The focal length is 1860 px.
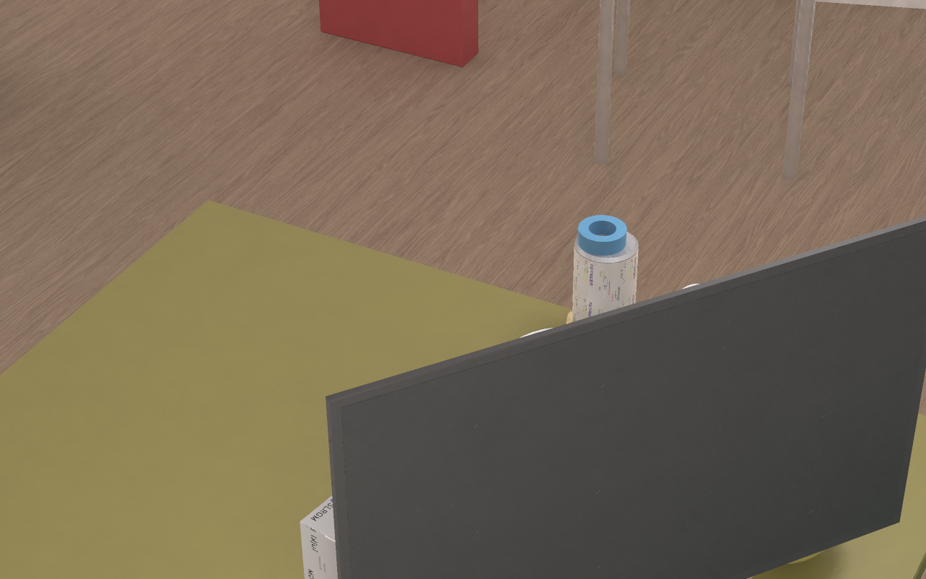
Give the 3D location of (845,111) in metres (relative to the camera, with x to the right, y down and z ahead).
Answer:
(0.812, -0.379, 3.946)

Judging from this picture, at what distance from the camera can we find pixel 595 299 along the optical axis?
214.8 cm

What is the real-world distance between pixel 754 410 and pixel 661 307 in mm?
175

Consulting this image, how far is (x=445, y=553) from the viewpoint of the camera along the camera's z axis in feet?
5.036

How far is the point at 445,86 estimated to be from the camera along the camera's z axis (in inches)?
159.41

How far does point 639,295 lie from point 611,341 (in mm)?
1926

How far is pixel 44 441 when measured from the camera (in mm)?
2086

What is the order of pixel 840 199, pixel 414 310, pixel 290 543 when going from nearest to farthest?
pixel 290 543 → pixel 414 310 → pixel 840 199

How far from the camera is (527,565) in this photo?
1589 mm

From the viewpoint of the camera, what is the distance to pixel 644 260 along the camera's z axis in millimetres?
3498

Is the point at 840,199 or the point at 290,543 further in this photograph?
the point at 840,199

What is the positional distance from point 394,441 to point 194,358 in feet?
2.664

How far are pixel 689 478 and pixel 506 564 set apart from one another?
0.591 ft

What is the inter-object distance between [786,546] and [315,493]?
53.7cm

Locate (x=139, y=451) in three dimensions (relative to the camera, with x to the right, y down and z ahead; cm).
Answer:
(-36.1, 18.0, 207.0)

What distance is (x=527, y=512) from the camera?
1.553 meters

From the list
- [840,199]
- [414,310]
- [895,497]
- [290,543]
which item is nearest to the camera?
[895,497]

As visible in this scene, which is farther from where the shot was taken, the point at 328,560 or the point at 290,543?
the point at 290,543

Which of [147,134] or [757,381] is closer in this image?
[757,381]

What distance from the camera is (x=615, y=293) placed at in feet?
7.024

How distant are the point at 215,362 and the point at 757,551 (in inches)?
29.82

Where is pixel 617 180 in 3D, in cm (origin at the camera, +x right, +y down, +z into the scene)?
(31.0, -21.9, 372.8)

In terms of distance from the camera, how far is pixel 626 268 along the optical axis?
212.7 cm
